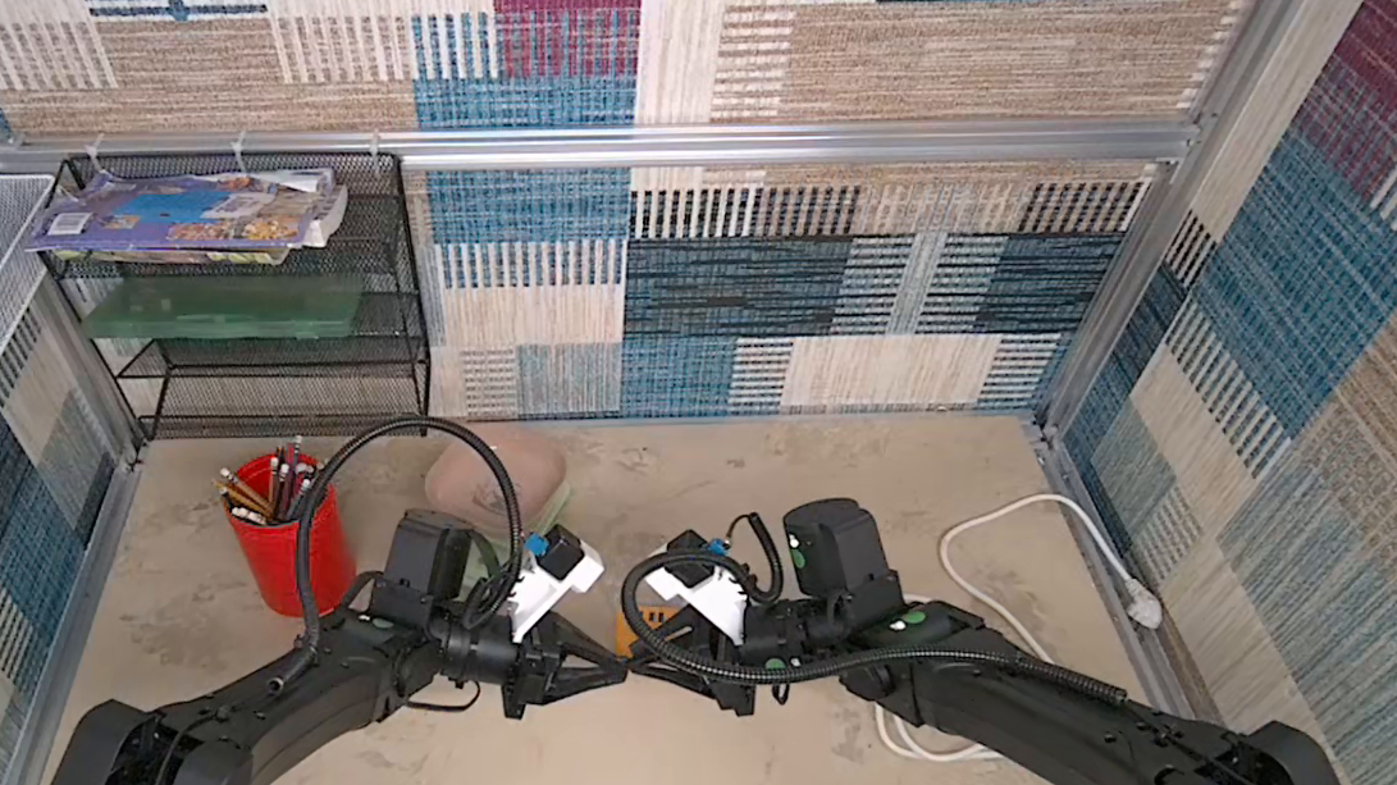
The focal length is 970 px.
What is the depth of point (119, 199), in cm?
90.8
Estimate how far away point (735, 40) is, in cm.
89.4
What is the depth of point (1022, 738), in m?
0.571
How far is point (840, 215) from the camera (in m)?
1.059
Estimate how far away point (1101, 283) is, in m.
1.112
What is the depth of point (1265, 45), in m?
0.874
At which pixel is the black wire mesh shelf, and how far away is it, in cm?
(331, 334), 95.1 cm
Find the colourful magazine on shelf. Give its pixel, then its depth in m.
(258, 217), 0.830 m
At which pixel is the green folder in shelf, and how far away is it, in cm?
(141, 306), 100.8 cm
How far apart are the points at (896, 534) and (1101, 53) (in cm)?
51.6
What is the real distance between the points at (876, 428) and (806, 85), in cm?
45.2
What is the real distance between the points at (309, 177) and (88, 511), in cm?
53.6
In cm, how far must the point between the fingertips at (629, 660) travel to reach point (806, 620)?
15.4
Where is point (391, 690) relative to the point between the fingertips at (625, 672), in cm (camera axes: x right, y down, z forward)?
-17.4, -1.0, -14.1
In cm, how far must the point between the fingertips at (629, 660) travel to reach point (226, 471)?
44.0
